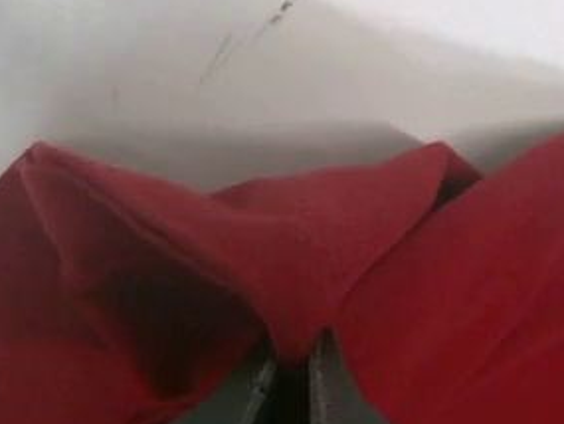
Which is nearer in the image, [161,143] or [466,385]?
[161,143]

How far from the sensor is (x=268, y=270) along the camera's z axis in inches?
6.59

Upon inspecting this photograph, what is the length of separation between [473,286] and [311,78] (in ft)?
0.272

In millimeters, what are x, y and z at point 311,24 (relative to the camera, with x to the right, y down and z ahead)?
(9, -56, 236)

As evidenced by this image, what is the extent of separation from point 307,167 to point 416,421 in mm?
100

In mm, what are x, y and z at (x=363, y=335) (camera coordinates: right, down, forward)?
(25, 37, 233)

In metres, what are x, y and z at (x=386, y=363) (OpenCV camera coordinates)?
(0.033, 0.047, 0.237)

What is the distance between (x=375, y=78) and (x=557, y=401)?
16.3 centimetres

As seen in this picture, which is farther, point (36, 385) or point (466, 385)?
point (466, 385)

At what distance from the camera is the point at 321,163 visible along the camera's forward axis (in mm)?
251

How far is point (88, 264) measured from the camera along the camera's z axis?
0.218 m

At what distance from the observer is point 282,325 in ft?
0.518

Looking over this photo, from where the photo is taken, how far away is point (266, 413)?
11.1cm

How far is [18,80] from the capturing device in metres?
0.211

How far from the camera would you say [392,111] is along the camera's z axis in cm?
25.5

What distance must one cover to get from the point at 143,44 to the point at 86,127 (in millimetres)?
28

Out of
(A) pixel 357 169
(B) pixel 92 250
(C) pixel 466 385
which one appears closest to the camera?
(B) pixel 92 250

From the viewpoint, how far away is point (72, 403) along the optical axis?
0.773 feet

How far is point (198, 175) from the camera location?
237 millimetres

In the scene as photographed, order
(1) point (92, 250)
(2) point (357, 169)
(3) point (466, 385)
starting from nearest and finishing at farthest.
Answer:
(1) point (92, 250) → (2) point (357, 169) → (3) point (466, 385)

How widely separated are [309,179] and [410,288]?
45 millimetres
